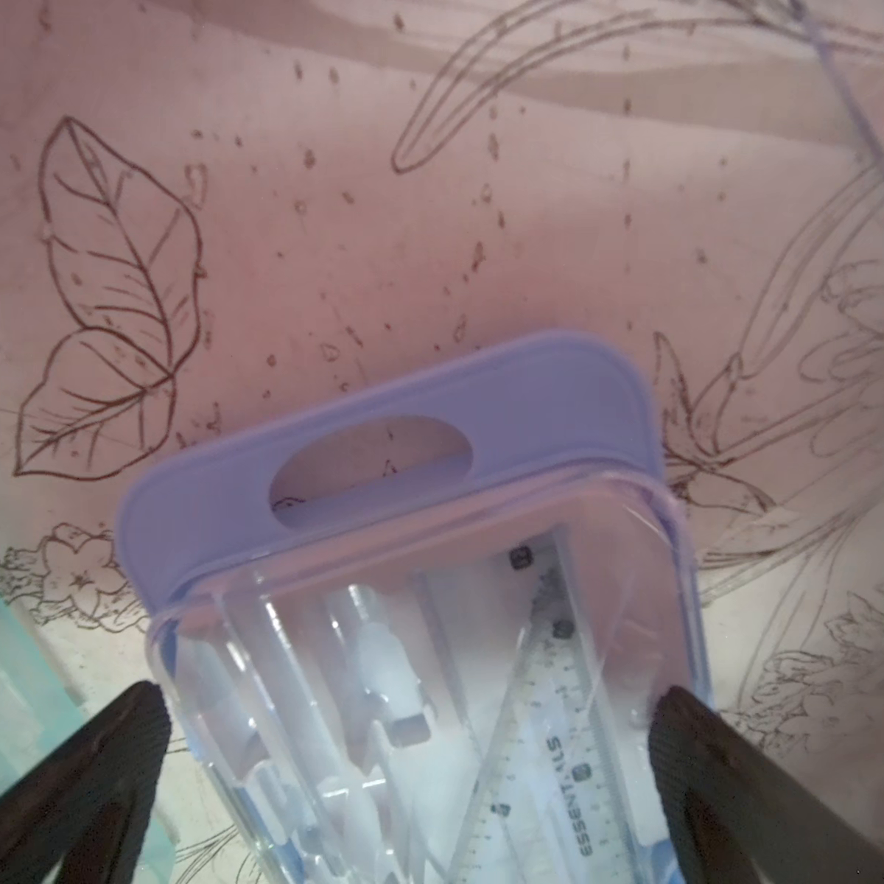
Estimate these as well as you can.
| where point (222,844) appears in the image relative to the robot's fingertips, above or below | below |
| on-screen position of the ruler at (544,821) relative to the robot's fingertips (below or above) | below |
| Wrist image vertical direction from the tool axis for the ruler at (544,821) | down |
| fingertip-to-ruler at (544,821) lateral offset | right by 3.0 cm |
